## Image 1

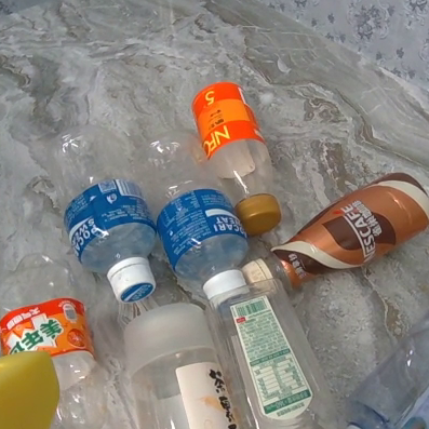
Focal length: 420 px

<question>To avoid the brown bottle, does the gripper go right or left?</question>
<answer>left</answer>
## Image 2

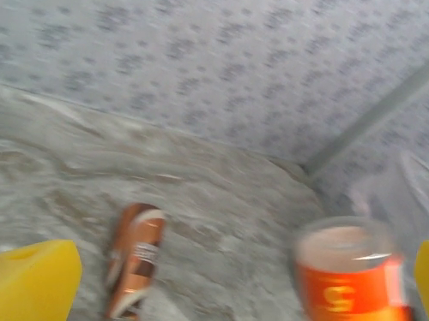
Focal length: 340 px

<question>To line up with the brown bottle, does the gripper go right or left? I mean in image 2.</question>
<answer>left</answer>
